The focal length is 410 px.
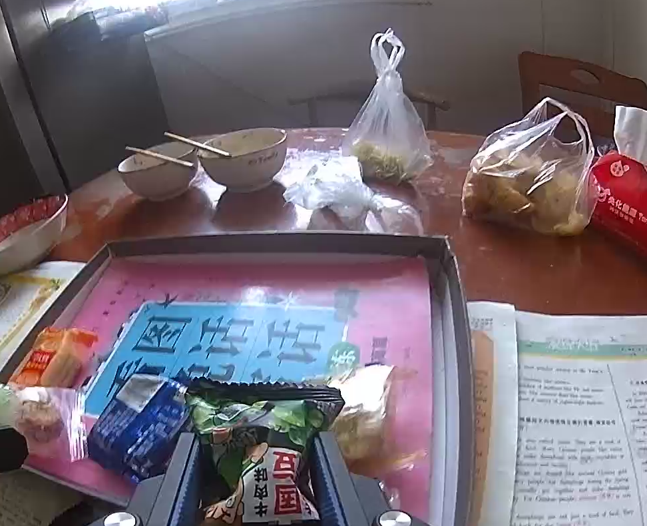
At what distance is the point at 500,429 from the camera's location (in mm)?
205

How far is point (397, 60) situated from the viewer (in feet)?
1.392

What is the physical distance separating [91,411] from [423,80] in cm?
125.2

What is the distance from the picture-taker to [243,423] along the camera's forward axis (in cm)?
10.2

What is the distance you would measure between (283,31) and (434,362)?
4.016ft

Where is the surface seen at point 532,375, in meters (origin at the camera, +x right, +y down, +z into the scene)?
(0.140, 0.066, 0.237)

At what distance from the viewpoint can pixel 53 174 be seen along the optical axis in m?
0.834

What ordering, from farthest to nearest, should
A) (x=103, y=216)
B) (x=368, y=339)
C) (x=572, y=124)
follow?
1. (x=103, y=216)
2. (x=572, y=124)
3. (x=368, y=339)

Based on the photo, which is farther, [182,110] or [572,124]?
[182,110]

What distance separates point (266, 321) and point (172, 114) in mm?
1295

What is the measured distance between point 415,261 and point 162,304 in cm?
20.1

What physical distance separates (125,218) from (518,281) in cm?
46.4

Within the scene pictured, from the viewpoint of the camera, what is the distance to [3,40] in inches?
24.35

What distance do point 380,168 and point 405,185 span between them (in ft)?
0.118

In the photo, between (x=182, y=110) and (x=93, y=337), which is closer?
(x=93, y=337)

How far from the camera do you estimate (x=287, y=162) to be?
578 mm

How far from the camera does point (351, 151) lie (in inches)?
19.69

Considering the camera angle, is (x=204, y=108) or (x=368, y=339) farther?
(x=204, y=108)

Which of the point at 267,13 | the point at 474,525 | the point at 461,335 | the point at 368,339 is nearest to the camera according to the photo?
the point at 474,525

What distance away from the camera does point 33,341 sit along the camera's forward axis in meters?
0.253

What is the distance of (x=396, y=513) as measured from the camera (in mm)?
75

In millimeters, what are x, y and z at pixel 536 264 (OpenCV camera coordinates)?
(195, -6, 338)

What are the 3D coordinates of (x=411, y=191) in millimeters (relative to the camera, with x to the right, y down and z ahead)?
(103, -85, 468)
